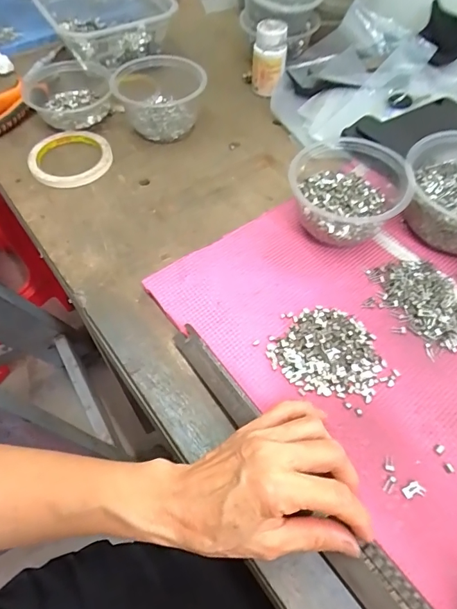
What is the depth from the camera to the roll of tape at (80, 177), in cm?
51.8
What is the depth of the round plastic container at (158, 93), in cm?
55.1
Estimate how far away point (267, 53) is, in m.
0.560
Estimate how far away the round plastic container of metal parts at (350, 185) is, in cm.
42.8
